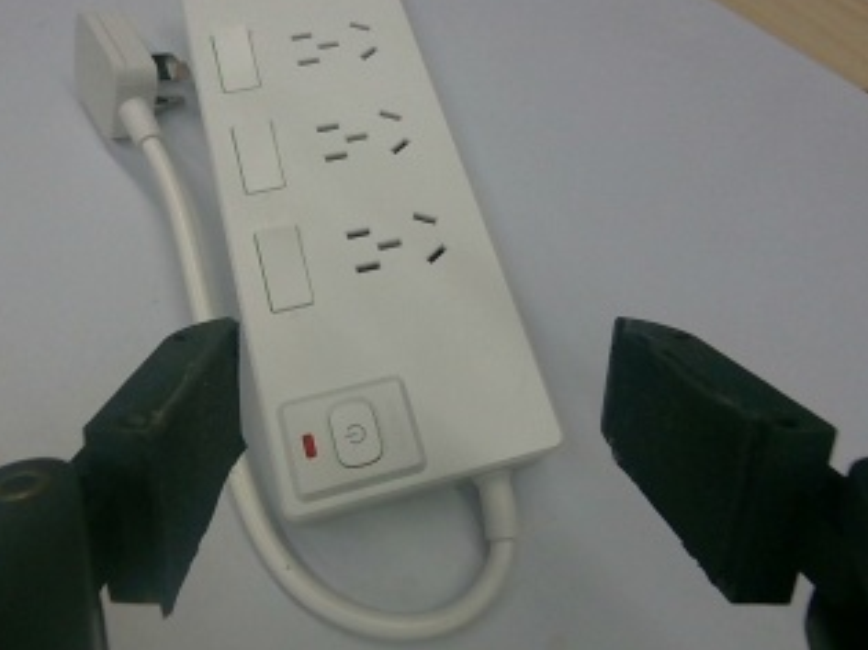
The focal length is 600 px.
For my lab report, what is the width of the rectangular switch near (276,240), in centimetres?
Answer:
1.4 cm
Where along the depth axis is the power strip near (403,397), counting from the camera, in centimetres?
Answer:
17.9 cm
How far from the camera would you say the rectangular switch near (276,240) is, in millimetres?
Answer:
196 mm
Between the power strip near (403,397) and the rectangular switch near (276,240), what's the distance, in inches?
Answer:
2.6 in
